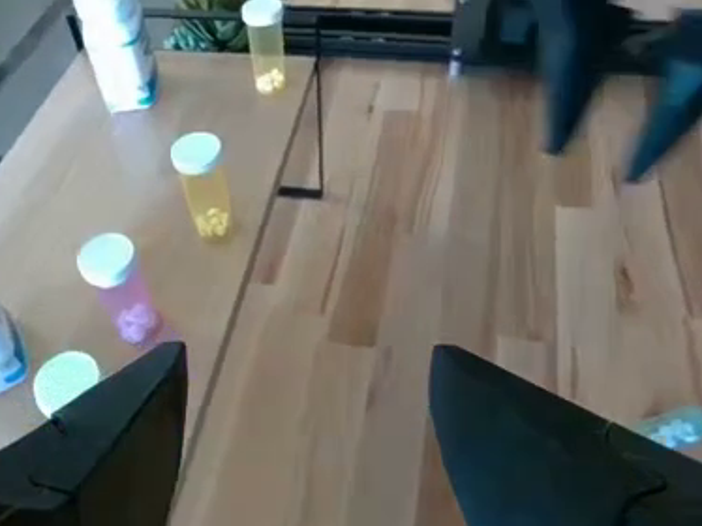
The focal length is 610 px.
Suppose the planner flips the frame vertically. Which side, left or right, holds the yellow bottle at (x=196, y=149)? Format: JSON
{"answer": "left"}
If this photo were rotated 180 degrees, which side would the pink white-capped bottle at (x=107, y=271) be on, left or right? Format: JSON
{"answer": "right"}
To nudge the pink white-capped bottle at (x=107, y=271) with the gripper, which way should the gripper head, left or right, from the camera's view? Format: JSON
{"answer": "left"}
